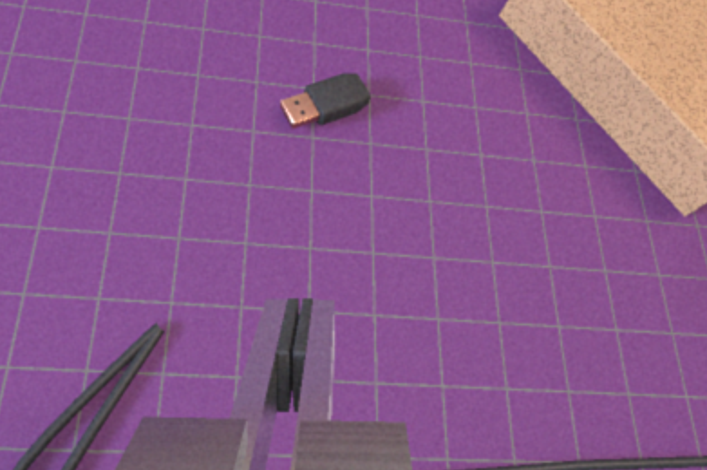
Vertical misalignment, gripper frame, to the plug at pixel 326,100: how much and which way? A rough figure will do.
=> 3 centimeters up
How far past the fingertips, in the pointing direction, is the box at pixel 684,46? A rough figure will do.
=> ~17 centimeters
Distance from the jaw tips to pixel 404,80 along the approach axis? A rough figure will do.
=> ~17 centimeters
Give the along-axis distance from the fingertip plane to the plug at pixel 326,100. A rough figure will do.
=> ~14 centimeters
What distance lies between pixel 20,320 and the tips of the gripper? A rough figure will do.
=> ~12 centimeters
Estimate the sideways and vertical offset of the box at pixel 684,46 from the gripper's line of sight. A rough figure will do.
=> 16 centimeters right, 5 centimeters up
Tell me the up/down offset of pixel 404,80 relative to the end effector's line of sight in the wrist image. A rough figure will do.
=> 4 centimeters up
Distance of pixel 451,216 from the gripper fingertips? A rough figure will do.
=> ~14 centimeters
